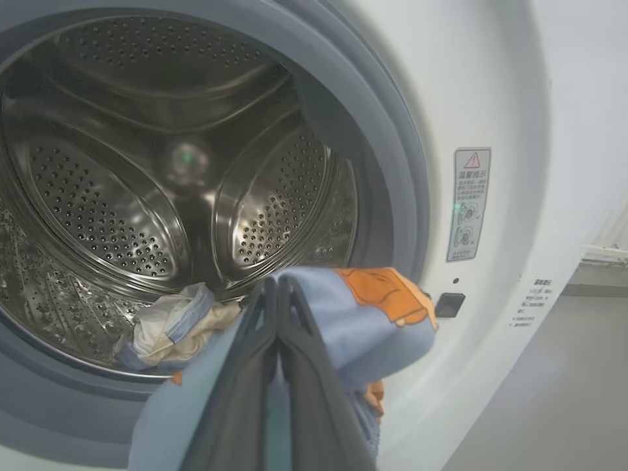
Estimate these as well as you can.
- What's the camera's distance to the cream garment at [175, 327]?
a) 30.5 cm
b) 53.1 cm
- a)
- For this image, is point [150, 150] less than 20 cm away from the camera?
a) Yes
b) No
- b)
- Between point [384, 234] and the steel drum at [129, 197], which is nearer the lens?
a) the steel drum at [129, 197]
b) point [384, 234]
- b)
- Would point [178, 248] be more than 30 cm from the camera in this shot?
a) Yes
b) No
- a)
